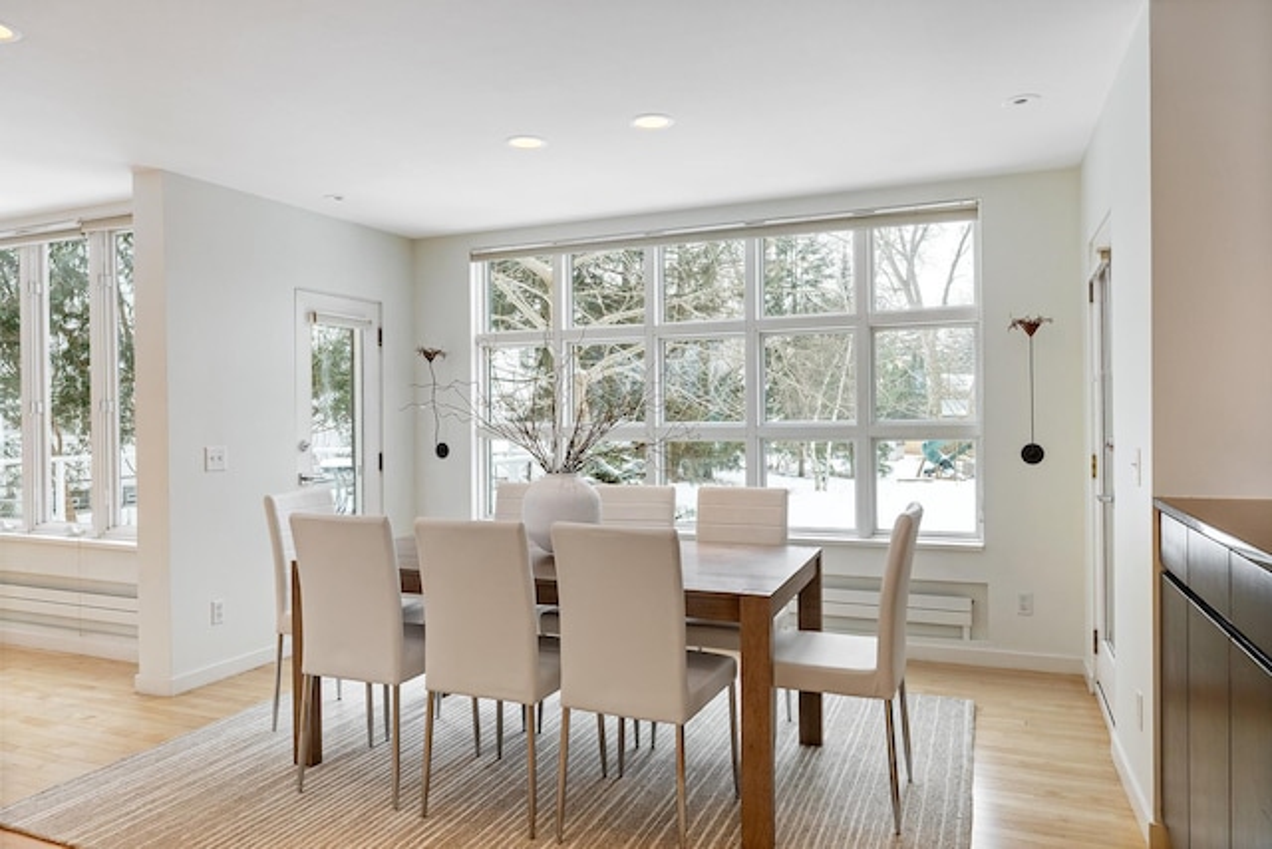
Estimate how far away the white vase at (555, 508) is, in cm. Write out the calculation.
Edges: (520, 515), (601, 515)
Physical size ≈ 31.0 cm
Size in the image = 601 - 520 = 81 px
Focal length ≈ 860 px
Depth = focal length × physical size / size in the image = 860 × 31.0 / 81 = 329.1 cm
